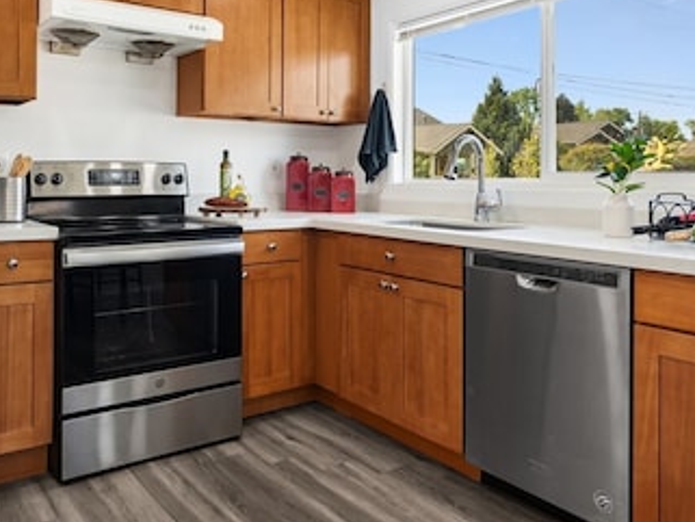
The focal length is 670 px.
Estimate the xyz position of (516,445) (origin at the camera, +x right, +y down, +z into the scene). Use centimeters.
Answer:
(57, 62, 244)

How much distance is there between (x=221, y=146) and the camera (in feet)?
12.1

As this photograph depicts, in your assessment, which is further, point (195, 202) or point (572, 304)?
point (195, 202)

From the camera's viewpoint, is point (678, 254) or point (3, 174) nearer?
point (678, 254)

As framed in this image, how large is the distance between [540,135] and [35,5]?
91.2 inches

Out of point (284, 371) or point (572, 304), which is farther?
point (284, 371)

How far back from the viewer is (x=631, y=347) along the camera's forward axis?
208 centimetres

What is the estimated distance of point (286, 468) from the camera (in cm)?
277

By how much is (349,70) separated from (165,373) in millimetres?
2023

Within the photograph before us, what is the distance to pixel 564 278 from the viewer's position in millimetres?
2220

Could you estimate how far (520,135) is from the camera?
3.24 metres

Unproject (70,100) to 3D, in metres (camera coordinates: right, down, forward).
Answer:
(-1.35, -0.78, 3.11)

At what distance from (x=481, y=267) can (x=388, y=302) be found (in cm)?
56

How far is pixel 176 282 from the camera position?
2.82 meters

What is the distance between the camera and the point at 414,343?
9.26 feet

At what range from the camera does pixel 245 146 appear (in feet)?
12.4

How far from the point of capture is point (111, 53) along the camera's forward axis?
3.21 meters

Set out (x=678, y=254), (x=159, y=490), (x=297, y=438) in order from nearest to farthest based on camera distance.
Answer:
(x=678, y=254) < (x=159, y=490) < (x=297, y=438)

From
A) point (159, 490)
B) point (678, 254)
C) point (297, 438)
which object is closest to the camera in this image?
point (678, 254)

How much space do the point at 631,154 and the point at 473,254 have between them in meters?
0.65

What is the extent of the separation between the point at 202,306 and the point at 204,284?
10 centimetres

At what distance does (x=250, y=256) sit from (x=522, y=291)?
4.24 feet

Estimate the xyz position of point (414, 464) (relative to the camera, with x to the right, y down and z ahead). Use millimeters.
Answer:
(260, 807, 2853)
